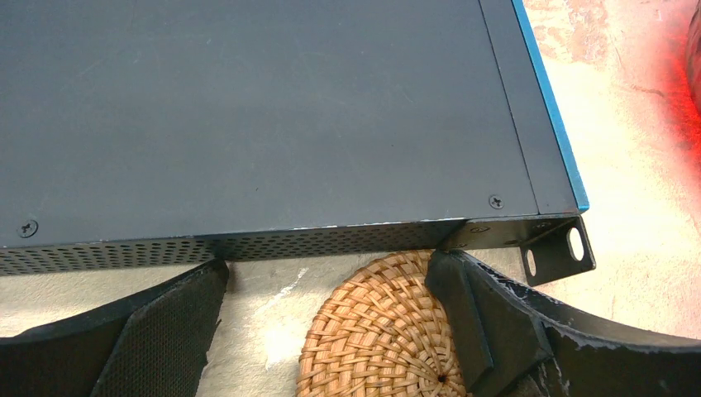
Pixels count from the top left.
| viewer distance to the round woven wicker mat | 13 centimeters. |
